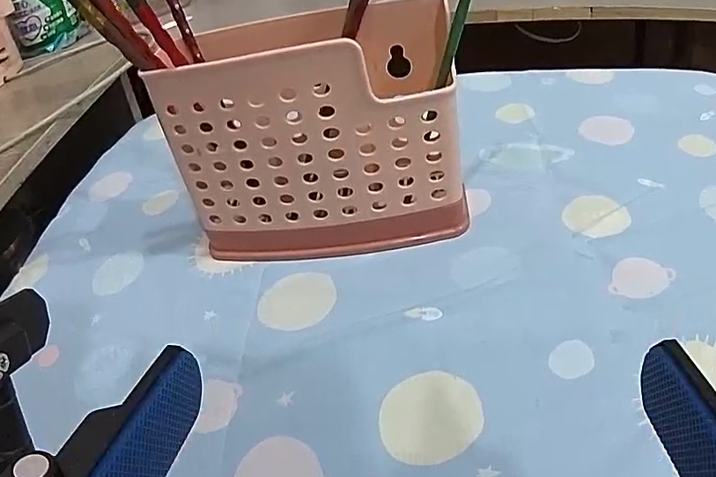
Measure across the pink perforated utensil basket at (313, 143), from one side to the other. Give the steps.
Physical span ≈ 15.8 cm
Edges: (290, 16), (327, 255)
Apparent span = √((327 - 290)² + (255 - 16)²) = 242 px
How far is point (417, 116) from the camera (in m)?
0.307
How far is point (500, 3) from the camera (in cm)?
63.2
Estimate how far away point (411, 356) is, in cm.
28.7
